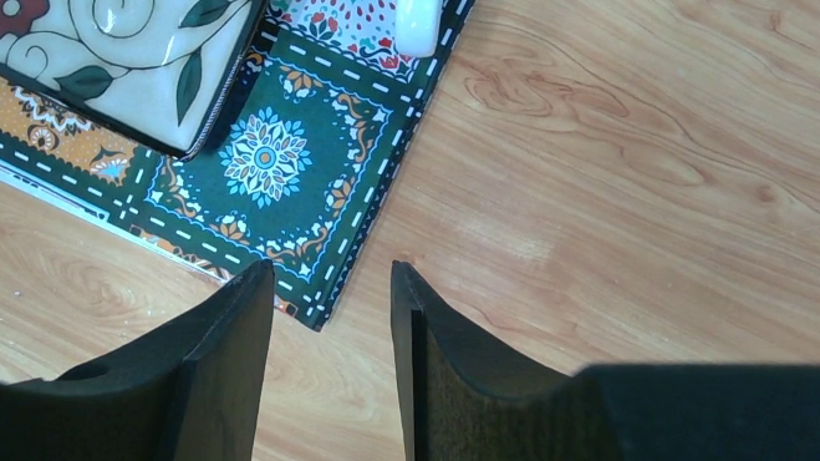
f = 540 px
Say how far the tool tip is from the placemat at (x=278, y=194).
14.7 cm
After a 40 cm push forward along its pointing axis, is the end effector still shy of the square flowered plate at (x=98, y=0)? Reply YES or NO.
NO
Check whether the square flowered plate lies right of the TCP. Reply YES or NO.
NO
